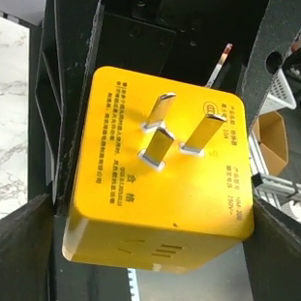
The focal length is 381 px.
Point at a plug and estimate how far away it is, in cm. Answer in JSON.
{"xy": [159, 196], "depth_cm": 11.9}
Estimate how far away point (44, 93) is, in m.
0.19
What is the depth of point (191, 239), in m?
0.12
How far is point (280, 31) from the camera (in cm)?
15.7
